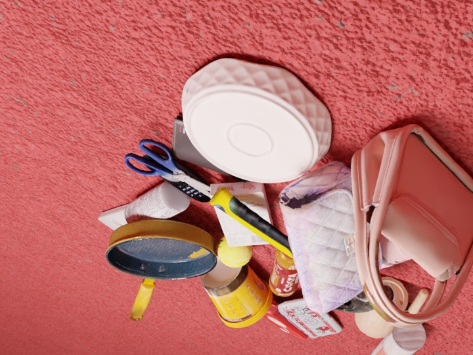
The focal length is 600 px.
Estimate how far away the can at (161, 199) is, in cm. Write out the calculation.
Opposite edges: (127, 221), (184, 193)
Real size: about 11.1 cm
Apparent size = sqrt((184 - 127)^2 + (221 - 193)^2) = 64 px
Distance from the camera = focal length * real size / apparent size = 600 * 11.1 / 64 = 104.1 cm
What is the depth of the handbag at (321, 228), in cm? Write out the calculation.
Opposite edges: (313, 170), (328, 312)
Real size: about 20.2 cm
Apparent size = sqrt((328 - 313)^2 + (312 - 170)^2) = 143 px
Distance from the camera = focal length * real size / apparent size = 600 * 20.2 / 143 = 84.8 cm
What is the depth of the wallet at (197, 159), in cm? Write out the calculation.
Opposite edges: (177, 116), (241, 181)
Real size: about 13.6 cm
Apparent size = sqrt((241 - 177)^2 + (181 - 116)^2) = 91 px
Distance from the camera = focal length * real size / apparent size = 600 * 13.6 / 91 = 89.7 cm
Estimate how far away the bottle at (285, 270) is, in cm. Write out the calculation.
Opposite edges: (281, 251), (281, 297)
Real size: about 8.4 cm
Apparent size = 297 - 251 = 46 px
Distance from the camera = focal length * real size / apparent size = 600 * 8.4 / 46 = 109.6 cm
